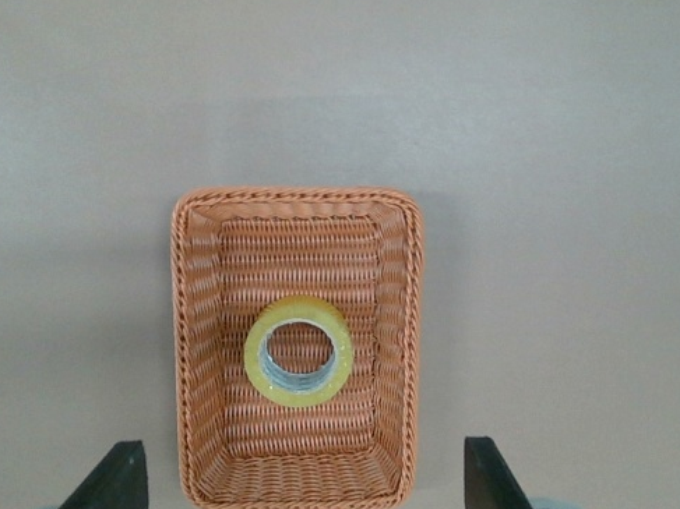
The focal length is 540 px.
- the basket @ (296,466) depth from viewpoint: 609 millimeters
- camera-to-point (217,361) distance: 588 millimeters
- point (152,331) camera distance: 585 millimeters
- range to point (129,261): 573 millimeters
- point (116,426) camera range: 598 millimeters
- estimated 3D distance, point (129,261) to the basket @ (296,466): 293 millimeters
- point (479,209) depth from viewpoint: 579 millimeters
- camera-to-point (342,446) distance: 617 millimeters
